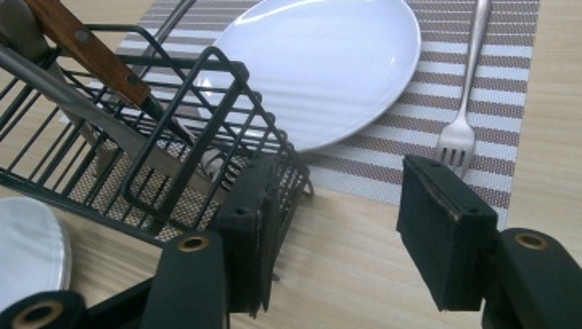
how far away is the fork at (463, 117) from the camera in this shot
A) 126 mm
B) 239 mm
B) 239 mm
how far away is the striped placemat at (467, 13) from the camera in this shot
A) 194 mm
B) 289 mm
B) 289 mm
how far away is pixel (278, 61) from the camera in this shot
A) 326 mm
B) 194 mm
A) 326 mm
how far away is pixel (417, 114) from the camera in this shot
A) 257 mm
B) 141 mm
A) 257 mm
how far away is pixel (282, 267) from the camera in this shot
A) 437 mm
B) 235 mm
B) 235 mm
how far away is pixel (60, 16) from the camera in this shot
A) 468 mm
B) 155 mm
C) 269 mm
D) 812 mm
B) 155 mm
